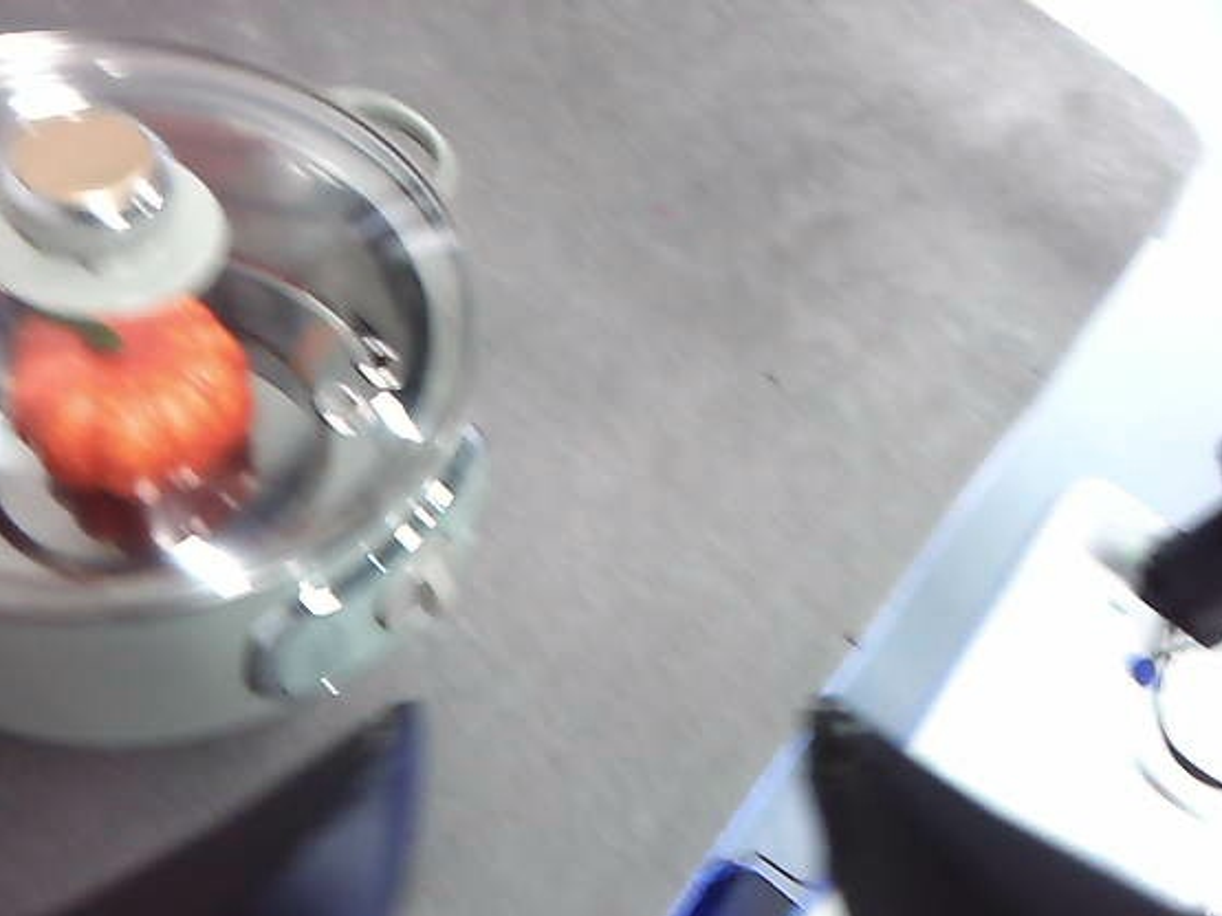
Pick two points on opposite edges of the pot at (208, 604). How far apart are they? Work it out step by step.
Physical size ≈ 26.2 cm
Opposite edges: (188, 53), (188, 736)
Size in the image = 736 - 53 = 683 px
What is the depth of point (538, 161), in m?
0.61
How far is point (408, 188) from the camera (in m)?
0.40
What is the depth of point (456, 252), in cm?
38.9
